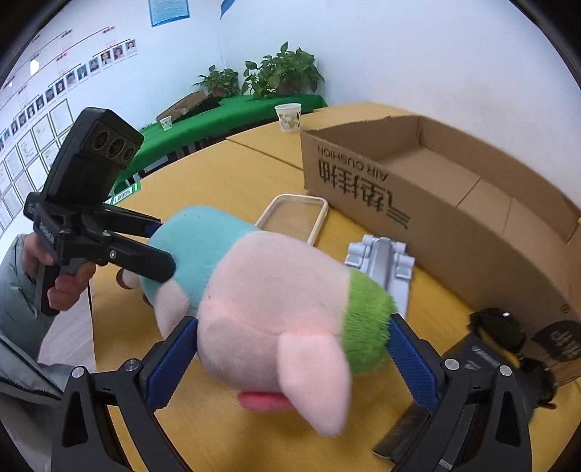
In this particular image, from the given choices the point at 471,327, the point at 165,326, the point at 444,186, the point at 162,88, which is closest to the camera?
the point at 165,326

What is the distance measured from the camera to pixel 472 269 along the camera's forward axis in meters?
0.138

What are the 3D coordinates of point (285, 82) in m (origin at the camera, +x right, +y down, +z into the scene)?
(-0.027, -0.961, 0.998)

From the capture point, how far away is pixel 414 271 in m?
0.199

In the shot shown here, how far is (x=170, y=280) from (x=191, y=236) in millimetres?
30

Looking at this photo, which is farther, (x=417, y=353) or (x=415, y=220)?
(x=415, y=220)

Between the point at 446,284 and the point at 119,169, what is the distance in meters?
0.320

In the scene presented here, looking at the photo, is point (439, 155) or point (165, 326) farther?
point (439, 155)

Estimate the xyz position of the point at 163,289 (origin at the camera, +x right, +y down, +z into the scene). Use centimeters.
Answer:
(-7.7, 2.2, 11.9)

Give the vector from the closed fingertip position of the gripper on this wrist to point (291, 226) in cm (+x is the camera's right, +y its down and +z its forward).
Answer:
(0.0, -6.8, 13.3)

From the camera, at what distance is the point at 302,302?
99 millimetres

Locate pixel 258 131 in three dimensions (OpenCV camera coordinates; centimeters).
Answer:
(-9.2, -34.7, 57.1)

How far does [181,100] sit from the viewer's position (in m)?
1.257

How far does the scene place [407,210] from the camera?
0.175m

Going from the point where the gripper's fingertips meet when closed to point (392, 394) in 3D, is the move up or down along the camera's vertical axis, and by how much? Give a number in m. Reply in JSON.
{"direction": "down", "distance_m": 0.067}

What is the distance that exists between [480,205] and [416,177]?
12.0cm

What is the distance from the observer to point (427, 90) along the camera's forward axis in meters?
0.620

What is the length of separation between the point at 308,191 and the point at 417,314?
21.9 cm

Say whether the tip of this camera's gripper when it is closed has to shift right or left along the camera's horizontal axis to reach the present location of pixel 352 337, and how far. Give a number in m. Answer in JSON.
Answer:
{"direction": "right", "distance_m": 0.027}

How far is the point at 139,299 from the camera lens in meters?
0.209

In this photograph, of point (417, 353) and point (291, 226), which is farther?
point (291, 226)

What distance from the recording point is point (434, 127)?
14.00 inches

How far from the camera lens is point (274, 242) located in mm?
115

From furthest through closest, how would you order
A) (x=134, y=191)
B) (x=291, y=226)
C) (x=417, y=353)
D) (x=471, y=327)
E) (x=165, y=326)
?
(x=134, y=191), (x=291, y=226), (x=471, y=327), (x=165, y=326), (x=417, y=353)

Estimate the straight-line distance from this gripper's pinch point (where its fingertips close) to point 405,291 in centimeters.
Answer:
10.8

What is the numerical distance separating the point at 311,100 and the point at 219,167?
1.006 meters

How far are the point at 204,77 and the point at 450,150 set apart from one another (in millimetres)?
2255
